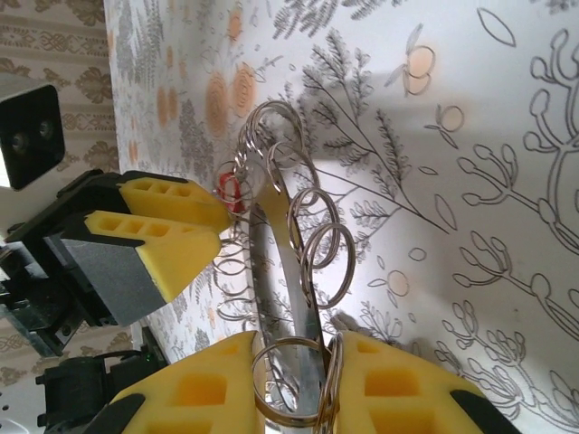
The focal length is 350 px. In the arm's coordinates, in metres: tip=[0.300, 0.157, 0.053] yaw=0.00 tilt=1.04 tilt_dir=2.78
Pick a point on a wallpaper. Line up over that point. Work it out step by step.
Wallpaper: pixel (437, 108)
Where the gripper would land: (408, 313)
Gap right in the image ≈ 0.009 m
Gap up in the image ≈ 0.065 m
Image right, in the arm's axes = (cos(yaw), sin(yaw)) = (cos(0.00), sin(0.00)) = (1.000, 0.000)
Image up, in the arm's axes = (-sin(yaw), cos(yaw)) = (0.000, 1.000)
Move = gap right × image right + gap up × image up = 0.009 × (1.000, 0.000) + 0.065 × (0.000, 1.000) = (0.009, 0.065) m
Goal = tip + move = (0.300, 0.157) + (0.009, 0.065) = (0.309, 0.222) m
Distance to move = √(0.009² + 0.065²) = 0.066 m
Already lined up (within 0.02 m)? 0.066 ≥ 0.02, so no
